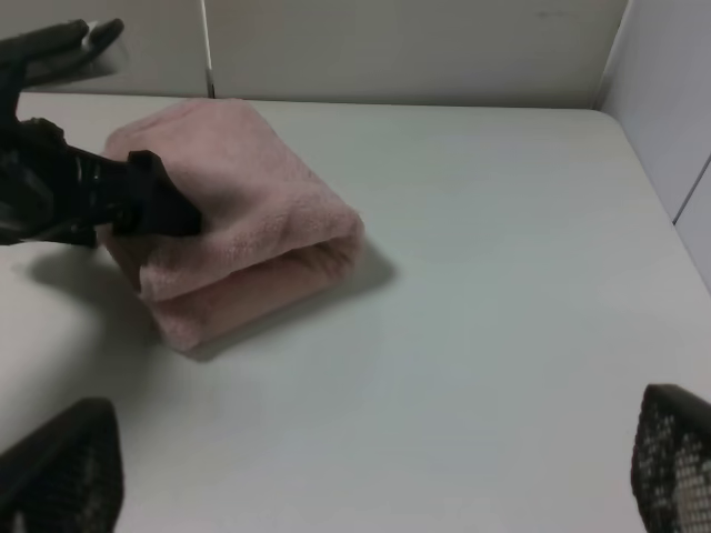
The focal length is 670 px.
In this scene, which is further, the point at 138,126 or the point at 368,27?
the point at 368,27

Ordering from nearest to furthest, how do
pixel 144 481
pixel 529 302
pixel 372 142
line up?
pixel 144 481 → pixel 529 302 → pixel 372 142

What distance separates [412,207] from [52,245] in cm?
28.8

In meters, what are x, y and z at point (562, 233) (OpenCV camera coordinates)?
(0.171, -0.029, 0.569)

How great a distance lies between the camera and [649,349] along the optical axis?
48.6 cm

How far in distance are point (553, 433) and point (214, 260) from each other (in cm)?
24.1

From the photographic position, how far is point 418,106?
705mm

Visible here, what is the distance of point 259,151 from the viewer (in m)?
0.501

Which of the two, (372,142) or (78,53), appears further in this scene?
(372,142)

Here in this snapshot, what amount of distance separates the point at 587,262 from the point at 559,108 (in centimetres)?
27.5

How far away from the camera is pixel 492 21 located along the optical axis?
67.8 cm

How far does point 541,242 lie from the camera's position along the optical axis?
559 millimetres

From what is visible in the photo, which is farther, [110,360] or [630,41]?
[630,41]

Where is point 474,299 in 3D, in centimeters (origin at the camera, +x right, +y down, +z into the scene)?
(8.8, 2.3, 50.9)

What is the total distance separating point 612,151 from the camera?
66.1 cm

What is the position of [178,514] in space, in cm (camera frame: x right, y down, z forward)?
(-10.0, 13.7, 38.0)

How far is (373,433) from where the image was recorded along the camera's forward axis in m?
0.423

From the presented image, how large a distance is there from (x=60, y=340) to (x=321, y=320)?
6.92 inches

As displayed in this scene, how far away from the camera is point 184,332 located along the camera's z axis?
0.442 metres

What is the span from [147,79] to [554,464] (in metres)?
0.535

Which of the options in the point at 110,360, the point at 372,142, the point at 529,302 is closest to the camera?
the point at 110,360

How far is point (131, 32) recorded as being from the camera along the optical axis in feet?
2.157

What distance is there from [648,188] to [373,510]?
0.406 meters
